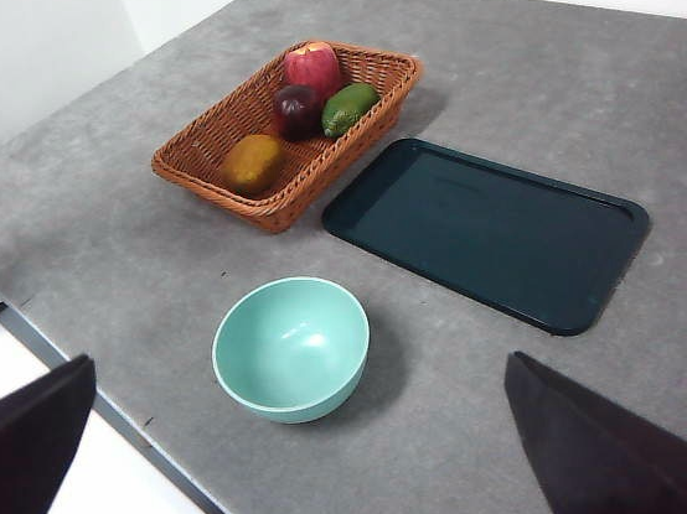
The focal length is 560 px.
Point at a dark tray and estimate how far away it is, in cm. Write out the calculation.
Position in the image: (485, 233)
Edges: (366, 167), (619, 280)
Apparent size = √((619 − 366)² + (280 − 167)²) = 277 px
True size ≈ 27.1 cm
Depth = focal length × true size / apparent size = 560 × 27.1 / 277 = 54.8 cm
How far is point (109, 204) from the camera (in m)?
0.670
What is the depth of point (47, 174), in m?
0.743
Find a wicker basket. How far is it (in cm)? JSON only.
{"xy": [196, 151], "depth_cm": 64.5}
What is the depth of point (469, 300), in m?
0.477
